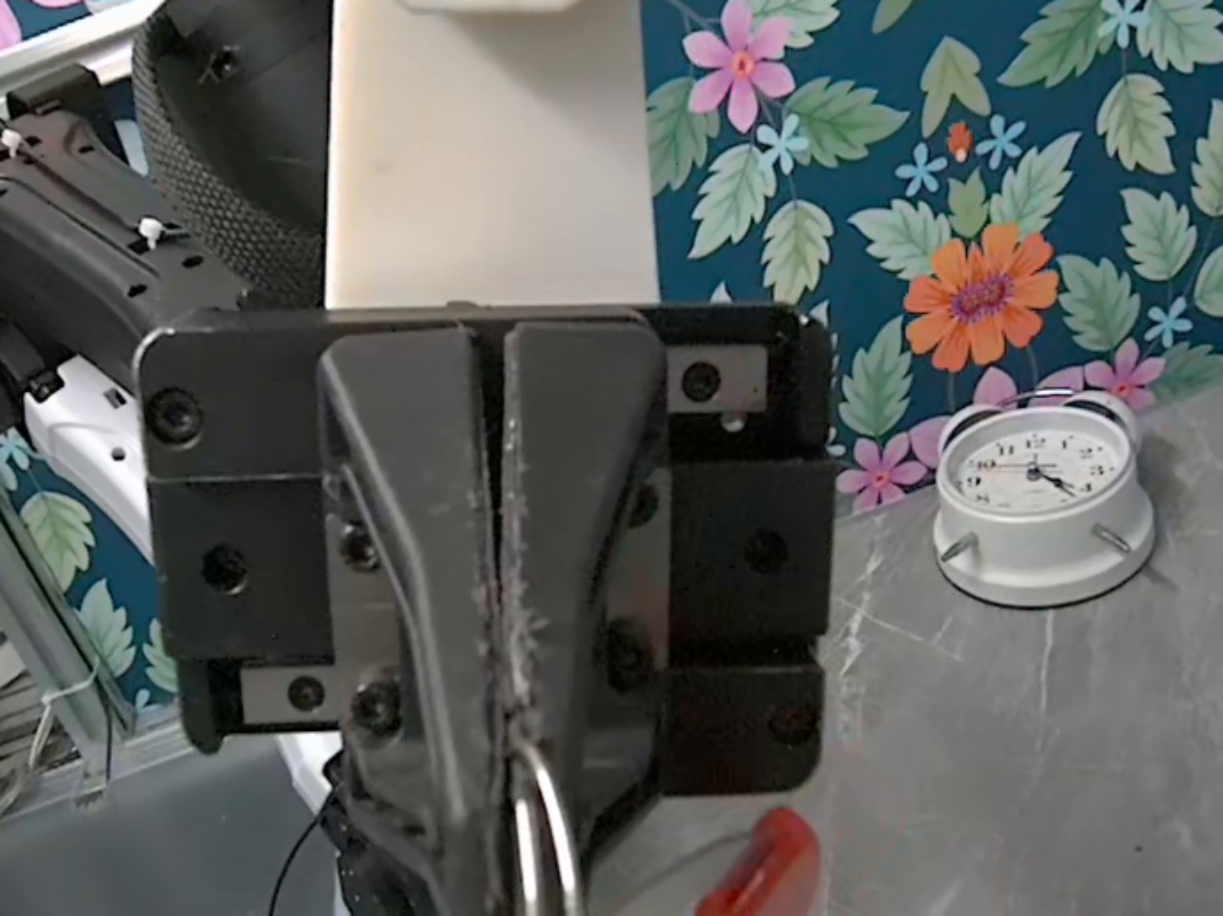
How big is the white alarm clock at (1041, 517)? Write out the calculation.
True size ≈ 11.9 cm
Edge pixels: (1023, 401), (1056, 604)
Apparent size = √((1056 - 1023)² + (604 - 401)²) = 206 px
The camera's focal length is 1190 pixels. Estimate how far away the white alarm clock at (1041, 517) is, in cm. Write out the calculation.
Depth = focal length · true size / apparent size = 1190 · 11.9 / 206 = 68.7 cm
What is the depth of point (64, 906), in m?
0.678
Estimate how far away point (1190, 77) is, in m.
0.747
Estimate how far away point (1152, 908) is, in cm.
48.5
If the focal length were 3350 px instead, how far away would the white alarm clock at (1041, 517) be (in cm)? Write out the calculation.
Depth = focal length · true size / apparent size = 3350 · 11.9 / 206 = 193.5 cm
